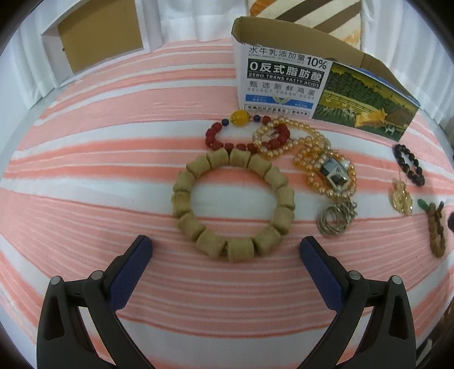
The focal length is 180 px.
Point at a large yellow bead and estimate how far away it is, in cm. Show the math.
Location: (240, 117)
Opposite edges: (230, 118), (249, 118)
Size in the image = 249 - 230 = 19 px
Actual size ≈ 1.8 cm
Depth = focal length · actual size / size in the image = 180 · 1.8 / 19 = 17.1 cm
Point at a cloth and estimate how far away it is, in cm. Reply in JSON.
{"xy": [87, 182], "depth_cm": 13.2}
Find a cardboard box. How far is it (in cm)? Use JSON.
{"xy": [295, 71], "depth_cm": 12.7}
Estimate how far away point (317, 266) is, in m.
0.077
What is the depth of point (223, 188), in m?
0.130
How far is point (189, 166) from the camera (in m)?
0.128
